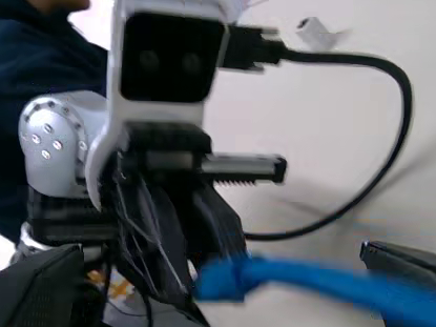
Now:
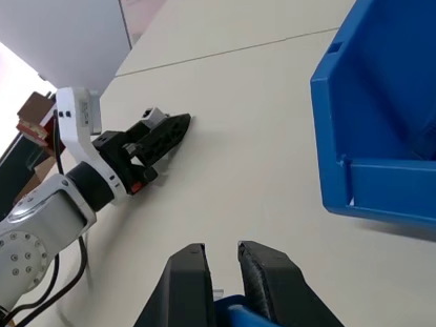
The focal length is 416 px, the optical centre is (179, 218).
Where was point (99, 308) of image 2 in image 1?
hidden
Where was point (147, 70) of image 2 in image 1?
out of view
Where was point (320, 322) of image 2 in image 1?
on the gripper
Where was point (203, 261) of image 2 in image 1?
on the gripper
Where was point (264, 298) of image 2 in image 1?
on the gripper
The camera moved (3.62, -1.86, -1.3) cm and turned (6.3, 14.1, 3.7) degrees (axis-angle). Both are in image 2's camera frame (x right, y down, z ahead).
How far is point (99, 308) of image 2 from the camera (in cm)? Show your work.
In image 1: hidden, so can't triangulate
Estimated depth ≈ 36.9 cm
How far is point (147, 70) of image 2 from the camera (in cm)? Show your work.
In image 1: out of view, so can't triangulate
Estimated depth ≈ 61.4 cm
